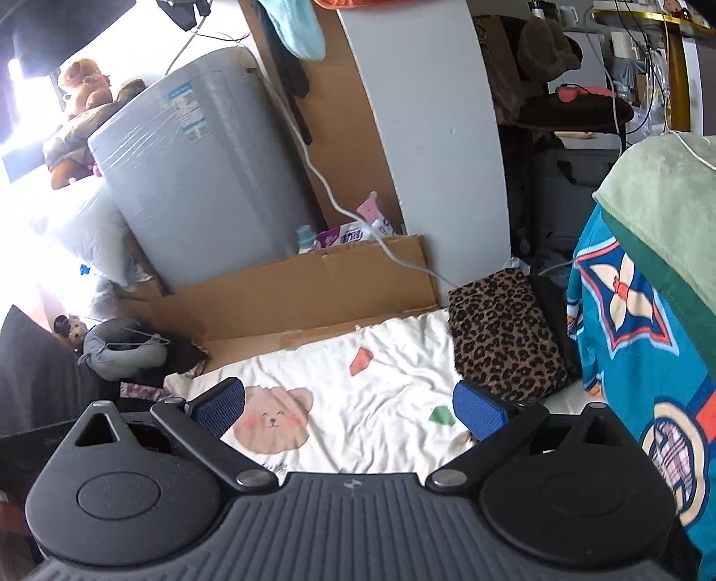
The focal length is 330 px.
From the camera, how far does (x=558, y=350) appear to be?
53.4cm

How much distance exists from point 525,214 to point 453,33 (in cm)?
57.4

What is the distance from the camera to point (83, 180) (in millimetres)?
747

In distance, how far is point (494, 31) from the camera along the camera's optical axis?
493mm

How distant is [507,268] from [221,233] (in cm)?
71.3

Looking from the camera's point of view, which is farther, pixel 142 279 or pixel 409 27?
pixel 142 279

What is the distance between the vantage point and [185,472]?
0.052m

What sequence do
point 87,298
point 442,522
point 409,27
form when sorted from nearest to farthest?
point 442,522 < point 409,27 < point 87,298

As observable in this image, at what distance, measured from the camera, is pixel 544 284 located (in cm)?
67.7

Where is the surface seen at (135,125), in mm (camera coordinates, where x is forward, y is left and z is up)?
(614, 548, 443)

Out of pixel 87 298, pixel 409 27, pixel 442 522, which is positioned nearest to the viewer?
pixel 442 522

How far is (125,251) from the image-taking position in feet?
2.713

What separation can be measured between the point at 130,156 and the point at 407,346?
2.809 feet

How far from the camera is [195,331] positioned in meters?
1.021

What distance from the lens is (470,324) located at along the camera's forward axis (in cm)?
62.2

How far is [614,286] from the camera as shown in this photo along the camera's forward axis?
363 mm

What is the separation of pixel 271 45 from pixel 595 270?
905 millimetres

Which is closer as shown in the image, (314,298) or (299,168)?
(314,298)

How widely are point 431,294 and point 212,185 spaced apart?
0.606m

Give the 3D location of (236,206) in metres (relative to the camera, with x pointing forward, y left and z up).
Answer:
(0.774, 0.294, 0.238)

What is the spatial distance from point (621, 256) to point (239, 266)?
863 mm

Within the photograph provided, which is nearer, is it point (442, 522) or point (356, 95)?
point (442, 522)

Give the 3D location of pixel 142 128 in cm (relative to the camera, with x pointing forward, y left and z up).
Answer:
(62.1, 52.6, 43.3)
